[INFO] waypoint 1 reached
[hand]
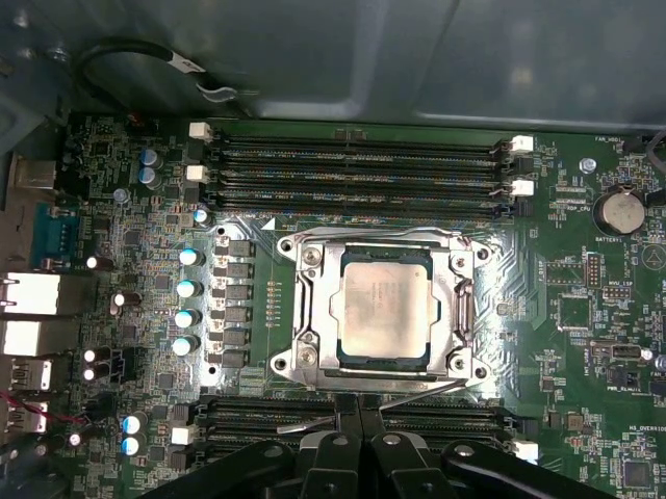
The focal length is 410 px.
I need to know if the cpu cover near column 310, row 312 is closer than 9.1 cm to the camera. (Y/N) N
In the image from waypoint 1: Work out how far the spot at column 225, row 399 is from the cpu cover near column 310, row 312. ~5.6 cm
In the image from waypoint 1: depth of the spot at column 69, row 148 ~19.9 cm
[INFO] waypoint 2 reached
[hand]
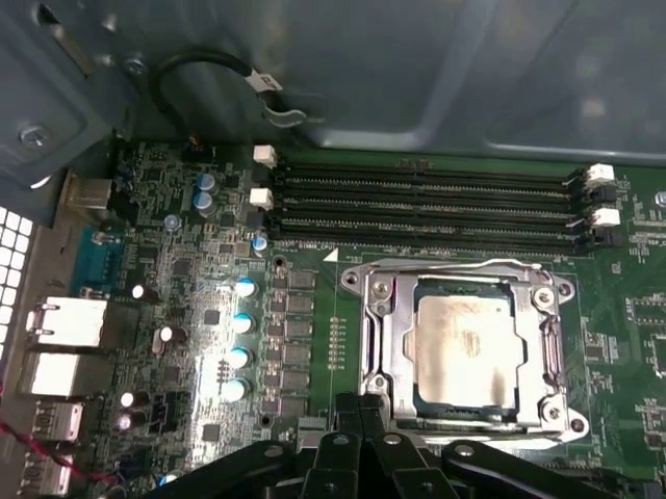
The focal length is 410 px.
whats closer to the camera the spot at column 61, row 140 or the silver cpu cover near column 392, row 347 the spot at column 61, row 140
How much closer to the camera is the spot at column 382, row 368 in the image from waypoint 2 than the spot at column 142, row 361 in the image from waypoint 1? 2.7 cm
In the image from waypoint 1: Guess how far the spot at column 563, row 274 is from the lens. ~19.8 cm
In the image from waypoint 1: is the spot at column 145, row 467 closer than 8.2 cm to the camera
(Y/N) N
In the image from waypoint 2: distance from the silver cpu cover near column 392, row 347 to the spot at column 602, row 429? ~9.2 cm
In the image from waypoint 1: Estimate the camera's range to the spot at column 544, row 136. ~20.4 cm
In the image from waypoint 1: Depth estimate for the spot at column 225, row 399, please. ~18.8 cm
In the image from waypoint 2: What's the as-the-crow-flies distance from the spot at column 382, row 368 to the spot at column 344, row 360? ~1.6 cm
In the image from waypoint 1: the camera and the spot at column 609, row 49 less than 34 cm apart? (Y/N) Y
